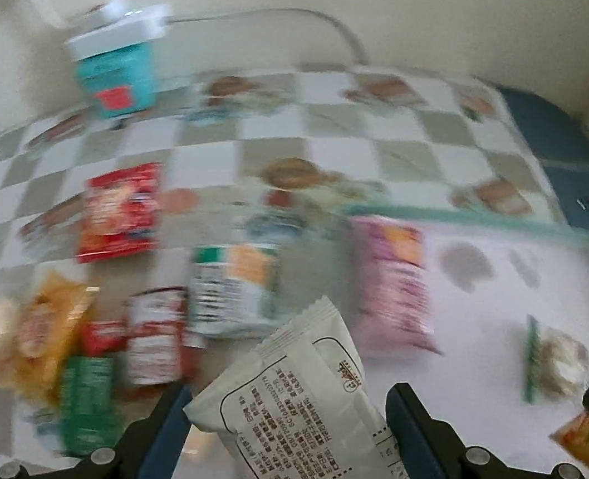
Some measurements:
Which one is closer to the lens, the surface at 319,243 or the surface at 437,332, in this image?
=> the surface at 437,332
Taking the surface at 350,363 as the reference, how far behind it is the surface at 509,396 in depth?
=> 4in
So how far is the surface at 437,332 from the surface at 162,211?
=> 10in
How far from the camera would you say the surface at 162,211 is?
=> 11in
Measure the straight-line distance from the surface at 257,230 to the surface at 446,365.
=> 7in
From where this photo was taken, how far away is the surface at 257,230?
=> 11in
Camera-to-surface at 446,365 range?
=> 8in
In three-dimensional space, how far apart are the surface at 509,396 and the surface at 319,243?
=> 8in
